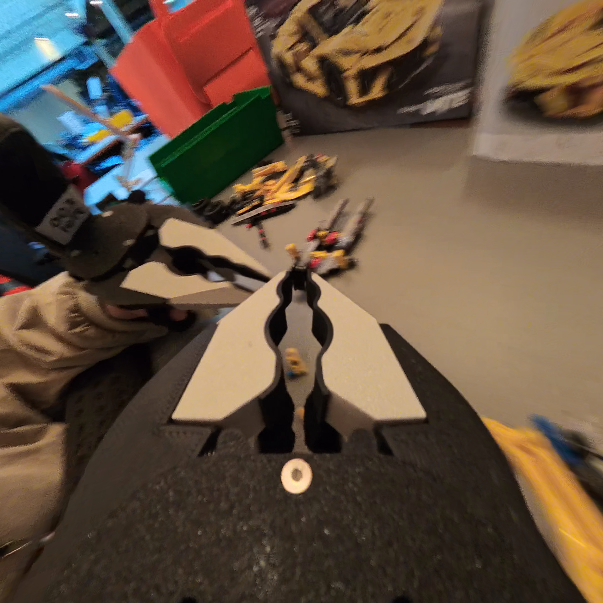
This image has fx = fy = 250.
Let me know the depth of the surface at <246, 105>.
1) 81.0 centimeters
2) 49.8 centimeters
2
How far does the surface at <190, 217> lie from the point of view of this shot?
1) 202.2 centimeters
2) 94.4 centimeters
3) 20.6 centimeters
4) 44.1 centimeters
3
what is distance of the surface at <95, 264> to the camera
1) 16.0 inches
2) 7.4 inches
2
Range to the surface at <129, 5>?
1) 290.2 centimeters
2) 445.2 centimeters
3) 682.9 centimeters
2
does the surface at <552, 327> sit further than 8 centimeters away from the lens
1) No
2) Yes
2
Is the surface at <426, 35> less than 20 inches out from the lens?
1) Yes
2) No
1
